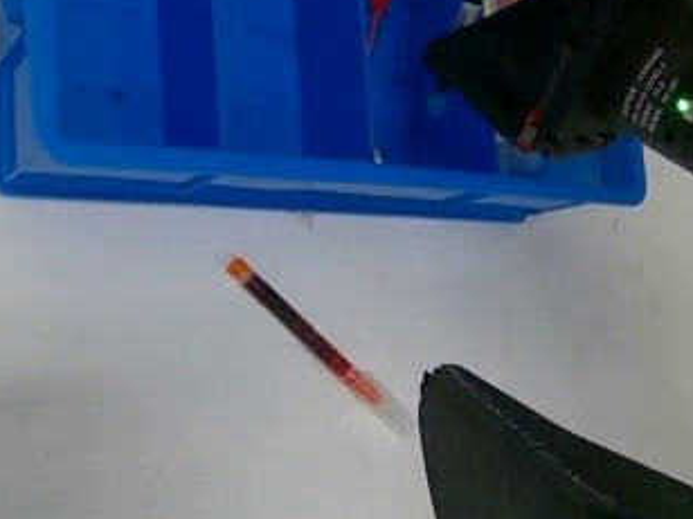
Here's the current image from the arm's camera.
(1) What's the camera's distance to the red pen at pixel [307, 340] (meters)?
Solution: The red pen at pixel [307, 340] sits about 0.462 meters away.
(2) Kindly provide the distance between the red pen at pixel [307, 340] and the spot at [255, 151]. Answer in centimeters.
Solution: Roughly 10.2 centimeters in a straight line.
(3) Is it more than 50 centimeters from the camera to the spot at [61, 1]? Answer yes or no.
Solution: no
